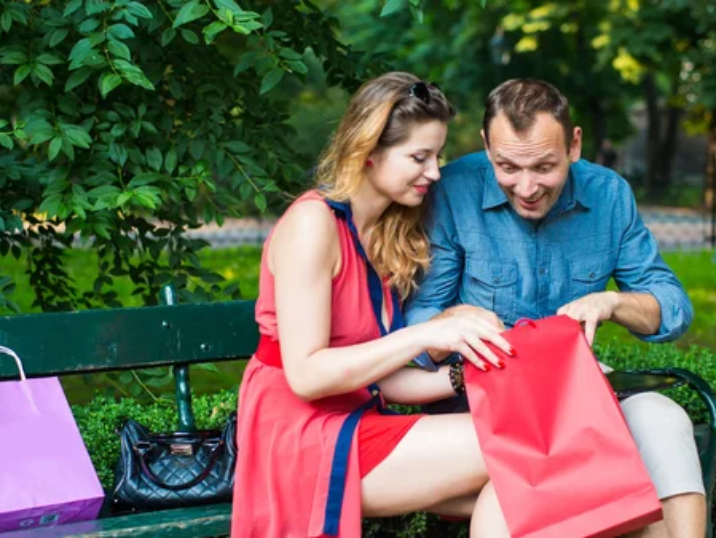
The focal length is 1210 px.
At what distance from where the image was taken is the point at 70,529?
3.01m

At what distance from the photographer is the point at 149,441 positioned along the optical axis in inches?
126

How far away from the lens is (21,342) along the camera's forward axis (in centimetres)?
346

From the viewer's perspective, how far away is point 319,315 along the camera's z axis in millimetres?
2904

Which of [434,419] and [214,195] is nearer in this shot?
[434,419]

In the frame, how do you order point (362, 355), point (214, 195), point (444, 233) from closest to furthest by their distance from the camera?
point (362, 355), point (444, 233), point (214, 195)

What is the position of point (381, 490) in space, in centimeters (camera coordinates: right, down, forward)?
(6, 53, 291)

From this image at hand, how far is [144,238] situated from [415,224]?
4.99ft

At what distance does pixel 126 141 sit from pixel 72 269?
7.45 meters

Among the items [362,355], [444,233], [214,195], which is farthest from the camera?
[214,195]

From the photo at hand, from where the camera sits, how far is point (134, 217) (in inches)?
179

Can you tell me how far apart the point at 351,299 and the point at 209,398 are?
1.09 m

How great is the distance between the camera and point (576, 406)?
2.75m

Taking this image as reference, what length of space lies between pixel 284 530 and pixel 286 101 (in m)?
2.41

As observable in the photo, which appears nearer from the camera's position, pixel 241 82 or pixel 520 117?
pixel 520 117

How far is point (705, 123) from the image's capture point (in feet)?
97.1

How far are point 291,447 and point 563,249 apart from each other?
3.47 feet

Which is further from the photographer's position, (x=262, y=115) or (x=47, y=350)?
(x=262, y=115)

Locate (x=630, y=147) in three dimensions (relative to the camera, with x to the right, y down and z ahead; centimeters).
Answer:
(1255, -558, 5570)

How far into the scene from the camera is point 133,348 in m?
3.61

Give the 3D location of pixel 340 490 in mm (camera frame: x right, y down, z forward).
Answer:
(-42, 527, 2873)

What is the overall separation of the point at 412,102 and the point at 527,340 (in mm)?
671

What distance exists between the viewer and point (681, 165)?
5302 cm
